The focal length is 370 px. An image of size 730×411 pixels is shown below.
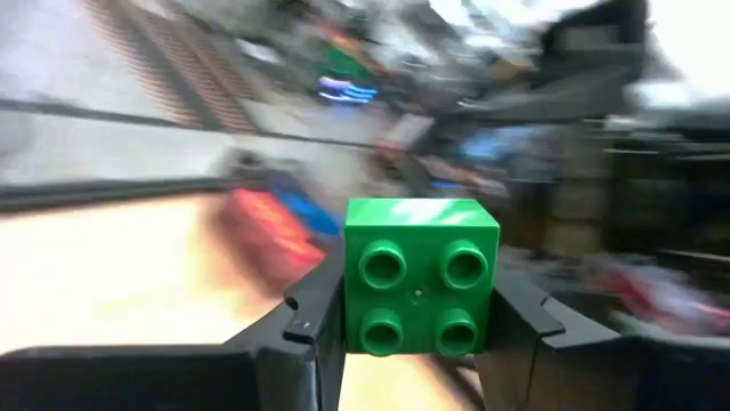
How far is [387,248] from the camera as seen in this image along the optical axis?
7.6 centimetres

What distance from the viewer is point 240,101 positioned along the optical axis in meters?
3.212

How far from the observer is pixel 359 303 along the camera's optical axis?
8.2 centimetres

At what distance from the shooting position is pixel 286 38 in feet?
15.070

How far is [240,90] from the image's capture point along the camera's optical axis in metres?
3.360

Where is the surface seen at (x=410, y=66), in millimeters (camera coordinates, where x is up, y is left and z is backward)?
(1812, -535, -4681)

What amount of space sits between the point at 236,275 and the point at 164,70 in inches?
102.64

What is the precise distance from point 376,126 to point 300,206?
14.428 feet

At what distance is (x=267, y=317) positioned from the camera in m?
0.068

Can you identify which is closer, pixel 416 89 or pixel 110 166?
pixel 110 166

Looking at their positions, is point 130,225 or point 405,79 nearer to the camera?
point 130,225

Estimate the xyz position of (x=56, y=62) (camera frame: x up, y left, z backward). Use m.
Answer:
(0.724, 1.530, -1.798)

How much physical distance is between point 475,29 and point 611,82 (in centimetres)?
492.4

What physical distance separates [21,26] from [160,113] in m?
0.678

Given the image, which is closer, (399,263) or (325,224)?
(399,263)

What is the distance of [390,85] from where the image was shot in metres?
4.774

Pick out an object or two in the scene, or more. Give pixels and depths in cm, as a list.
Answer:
- green four-stud block (421, 277): 8.0 cm

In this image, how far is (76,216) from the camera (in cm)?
40.3
